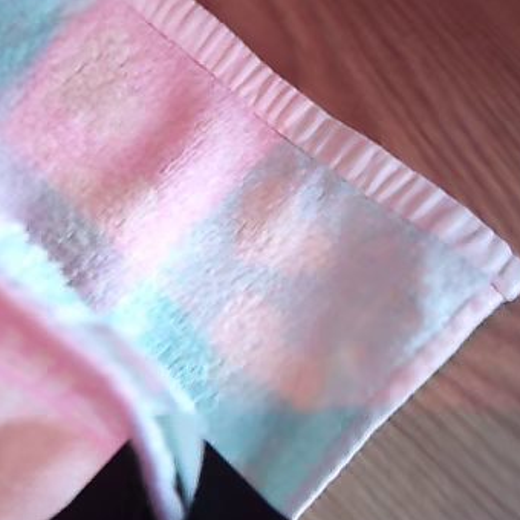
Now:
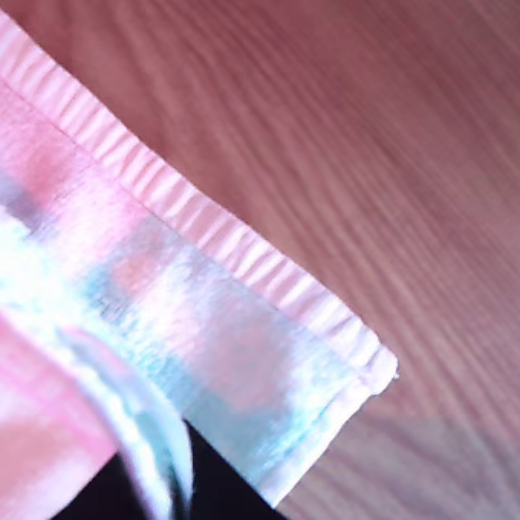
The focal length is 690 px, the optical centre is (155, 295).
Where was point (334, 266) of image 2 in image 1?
[463, 186]
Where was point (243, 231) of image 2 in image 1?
[374, 151]
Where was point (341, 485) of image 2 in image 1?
[469, 393]
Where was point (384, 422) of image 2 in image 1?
[512, 336]
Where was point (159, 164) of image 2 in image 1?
[292, 93]
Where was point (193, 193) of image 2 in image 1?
[324, 118]
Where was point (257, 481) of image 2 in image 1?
[386, 379]
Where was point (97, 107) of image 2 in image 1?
[233, 42]
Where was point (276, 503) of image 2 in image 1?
[404, 405]
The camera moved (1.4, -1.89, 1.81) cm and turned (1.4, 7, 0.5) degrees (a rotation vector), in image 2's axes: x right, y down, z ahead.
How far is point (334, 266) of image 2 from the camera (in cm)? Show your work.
Match in image 1: (463, 186)
Lens distortion: small
Without the rotation = (463, 186) rotated by (-1.4, -7, -0.5) degrees = (365, 206)
Parallax in y = 206 - 266 = -60 px
Pixels from centre = 206 - 295 = -89 px
Depth = (focal length * move down - pixels from centre * move ahead) / parallax = (690 * (-1.89) - (-89) * 1.81) / (-60) = (-1304.1 - (-161.09)) / (-60) = -1143.01 / (-60) = 19.1 cm
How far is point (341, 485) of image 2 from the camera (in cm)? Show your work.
Match in image 1: (469, 393)
Lens distortion: small
Without the rotation = (469, 393) rotated by (-1.4, -7, -0.5) degrees = (374, 403)
Parallax in y = 403 - 485 = -82 px
Pixels from centre = 403 - 295 = 108 px
Depth = (focal length * move down - pixels from centre * move ahead) / parallax = (690 * (-1.89) - 108 * 1.81) / (-82) = (-1304.1 - 195.48) / (-82) = -1499.58 / (-82) = 18.3 cm
